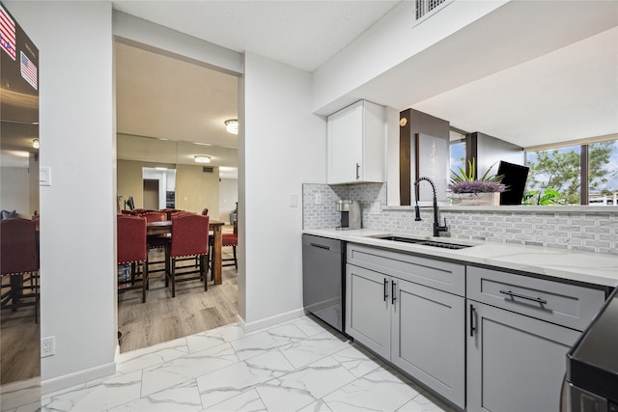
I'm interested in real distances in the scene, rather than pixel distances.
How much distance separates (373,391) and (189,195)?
582cm

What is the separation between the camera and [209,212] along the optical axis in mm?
6309

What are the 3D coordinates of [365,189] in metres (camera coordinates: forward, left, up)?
(2.67, -0.59, 0.17)

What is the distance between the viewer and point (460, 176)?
2326 mm

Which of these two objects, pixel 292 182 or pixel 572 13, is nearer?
pixel 572 13

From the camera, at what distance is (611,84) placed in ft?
9.33

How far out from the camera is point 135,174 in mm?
5516

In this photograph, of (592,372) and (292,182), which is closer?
(592,372)

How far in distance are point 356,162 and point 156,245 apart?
3004 mm

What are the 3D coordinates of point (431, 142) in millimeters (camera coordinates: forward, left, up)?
(3598, -1725, 900)

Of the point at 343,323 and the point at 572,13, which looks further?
the point at 343,323

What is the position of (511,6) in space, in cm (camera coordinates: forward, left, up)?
(122, -97, 96)

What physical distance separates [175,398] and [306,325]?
46.5 inches

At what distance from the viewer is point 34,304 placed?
1.06 metres

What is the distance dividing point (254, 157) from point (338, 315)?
1546 mm

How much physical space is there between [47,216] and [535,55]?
3.15 meters

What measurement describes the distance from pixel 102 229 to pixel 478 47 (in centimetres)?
262

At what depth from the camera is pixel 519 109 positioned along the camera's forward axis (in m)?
3.54

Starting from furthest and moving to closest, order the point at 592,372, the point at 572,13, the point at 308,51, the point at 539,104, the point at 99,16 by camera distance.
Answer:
the point at 539,104
the point at 308,51
the point at 99,16
the point at 572,13
the point at 592,372

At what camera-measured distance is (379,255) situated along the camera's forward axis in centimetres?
175

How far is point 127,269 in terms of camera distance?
3.20m

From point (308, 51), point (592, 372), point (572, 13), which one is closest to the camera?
point (592, 372)

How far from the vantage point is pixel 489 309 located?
46.5 inches
